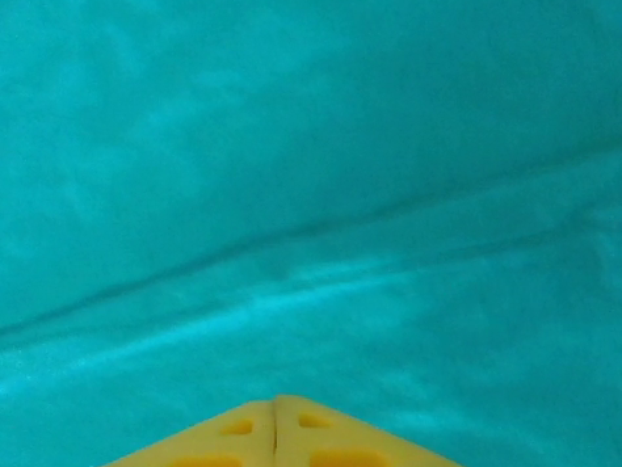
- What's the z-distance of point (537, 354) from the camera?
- 13.0 centimetres
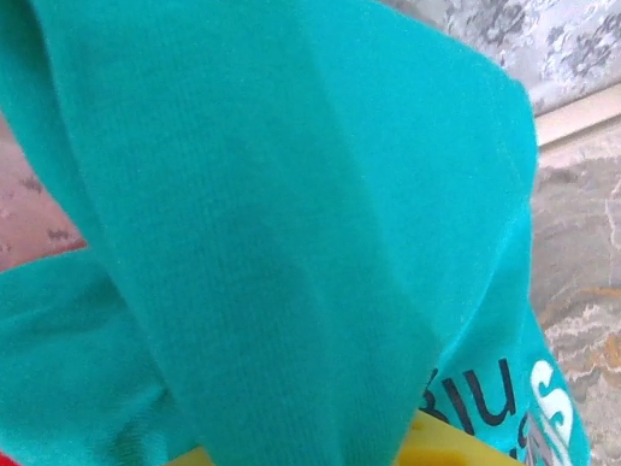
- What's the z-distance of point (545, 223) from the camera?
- 28.2 centimetres
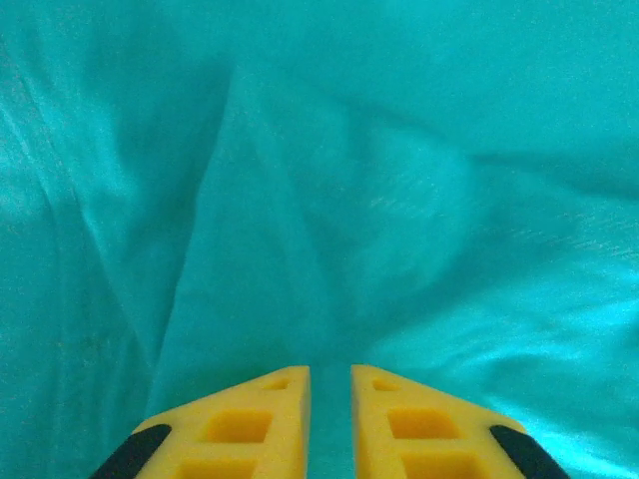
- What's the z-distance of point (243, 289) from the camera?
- 9.5 centimetres
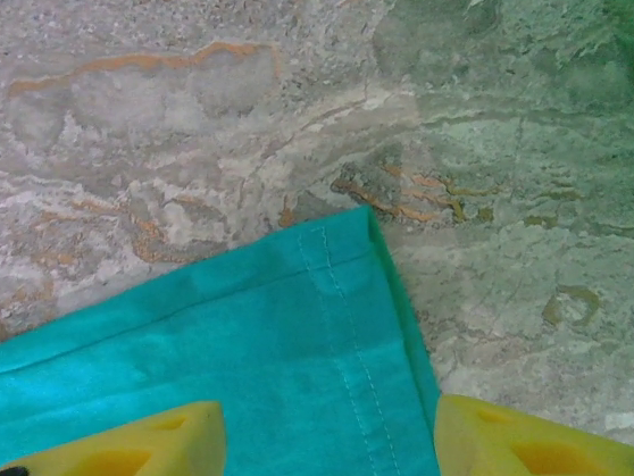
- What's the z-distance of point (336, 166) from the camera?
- 11.2 centimetres
